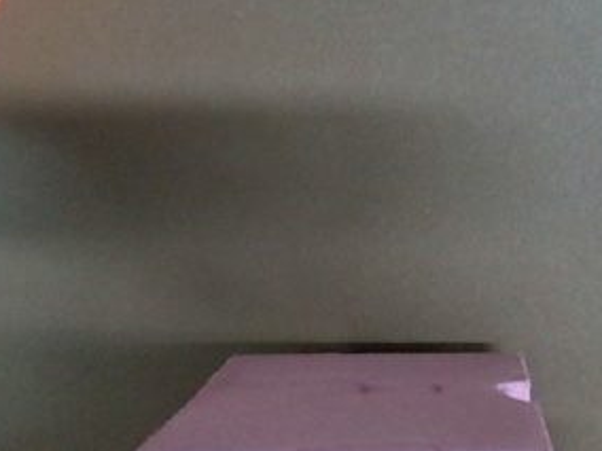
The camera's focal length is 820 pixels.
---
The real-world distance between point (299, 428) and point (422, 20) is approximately 9.1 cm.
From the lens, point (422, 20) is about 17.1 cm away.
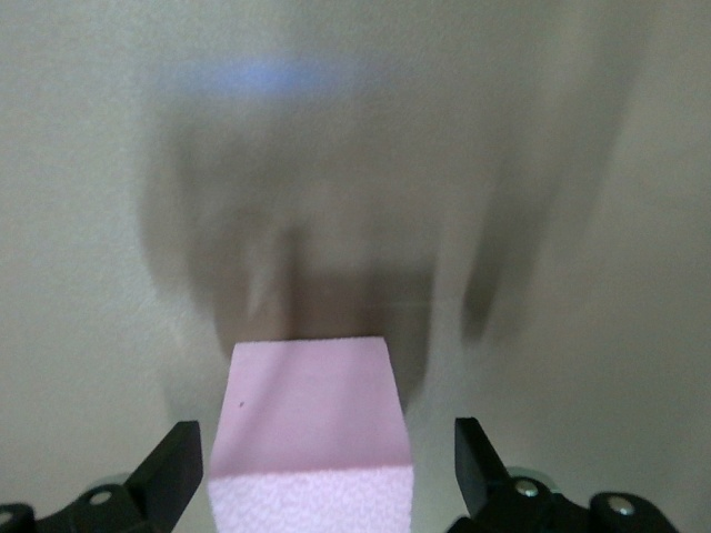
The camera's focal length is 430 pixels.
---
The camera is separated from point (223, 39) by 12.0 cm.
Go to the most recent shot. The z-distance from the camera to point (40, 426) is 16.9 cm.
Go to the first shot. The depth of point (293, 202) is 18.5 cm.
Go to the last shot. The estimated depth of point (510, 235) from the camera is 16.0 cm.
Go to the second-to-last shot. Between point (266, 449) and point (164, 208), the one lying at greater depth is point (164, 208).
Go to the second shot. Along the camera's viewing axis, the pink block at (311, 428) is 12.7 cm out.
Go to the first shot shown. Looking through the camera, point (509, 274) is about 17.8 cm away.
